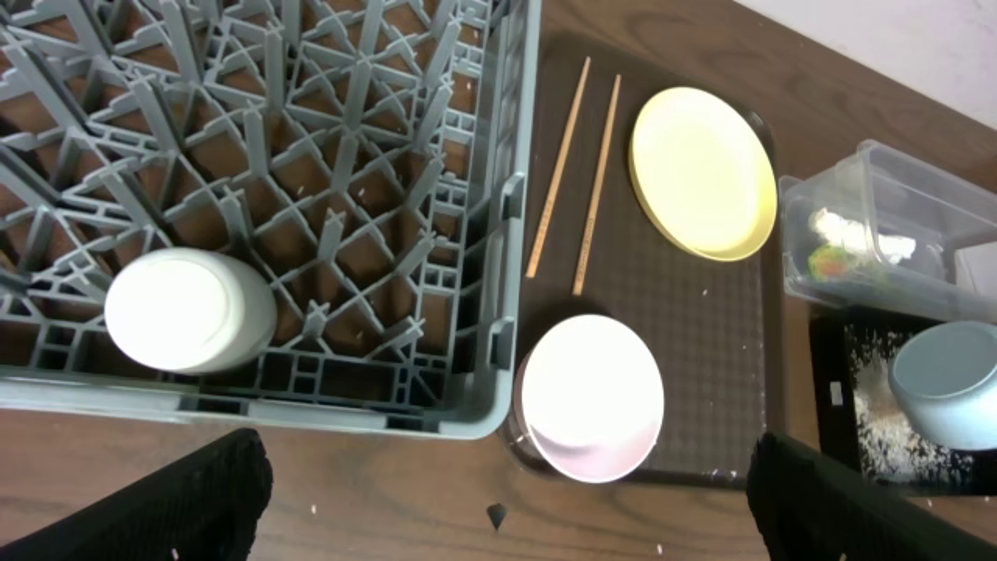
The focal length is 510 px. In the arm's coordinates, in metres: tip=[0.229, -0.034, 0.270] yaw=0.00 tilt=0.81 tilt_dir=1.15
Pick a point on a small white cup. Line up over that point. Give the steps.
Small white cup: pixel (189, 306)
Where the gripper would land: (359, 434)
Error right in the picture ≈ -0.082 m
Error up in the picture ≈ 0.057 m
Picture right, in the arm's axes = (cos(yaw), sin(yaw)) = (cos(0.00), sin(0.00)) = (1.000, 0.000)
Picture up, in the arm's axes = (-sin(yaw), cos(yaw)) = (0.000, 1.000)
Move = error right × picture right + error up × picture up = -0.082 × (1.000, 0.000) + 0.057 × (0.000, 1.000) = (-0.082, 0.057) m
New position = tip + move = (0.229, -0.034) + (-0.082, 0.057) = (0.147, 0.023) m
Distance to move = √((-0.082)² + 0.057²) = 0.100 m
Lined up already (within 0.02 m)? 0.100 ≥ 0.02, so no
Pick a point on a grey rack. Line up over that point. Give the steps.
Grey rack: pixel (288, 133)
Where the gripper would land: (359, 434)
Error right in the picture ≈ -0.054 m
Error up in the picture ≈ 0.207 m
Picture right, in the arm's axes = (cos(yaw), sin(yaw)) = (cos(0.00), sin(0.00)) = (1.000, 0.000)
Picture up, in the arm's axes = (-sin(yaw), cos(yaw)) = (0.000, 1.000)
Move = error right × picture right + error up × picture up = -0.054 × (1.000, 0.000) + 0.207 × (0.000, 1.000) = (-0.054, 0.207) m
New position = tip + move = (0.229, -0.034) + (-0.054, 0.207) = (0.175, 0.173) m
Distance to move = √((-0.054)² + 0.207²) = 0.214 m
Lined up already (within 0.02 m)? 0.214 ≥ 0.02, so no
